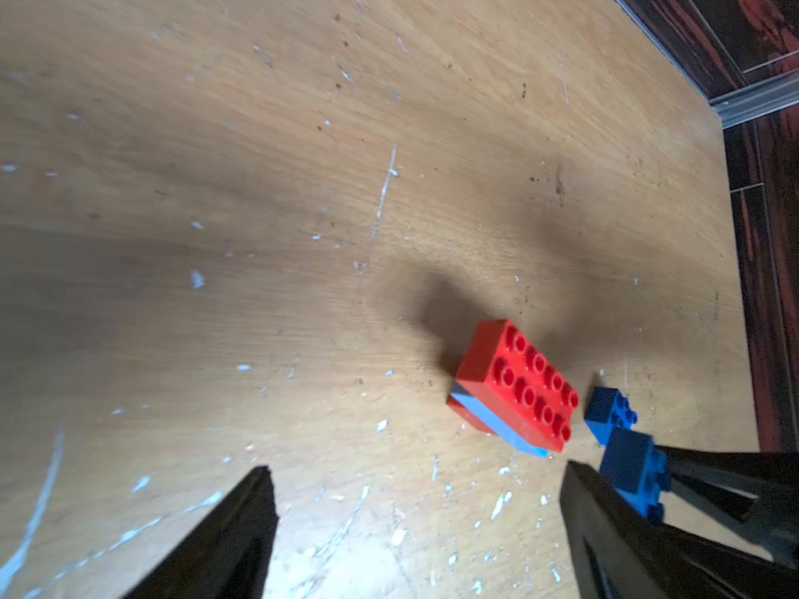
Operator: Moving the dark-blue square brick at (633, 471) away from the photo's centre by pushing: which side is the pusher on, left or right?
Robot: left
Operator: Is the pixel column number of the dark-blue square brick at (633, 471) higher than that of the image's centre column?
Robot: yes
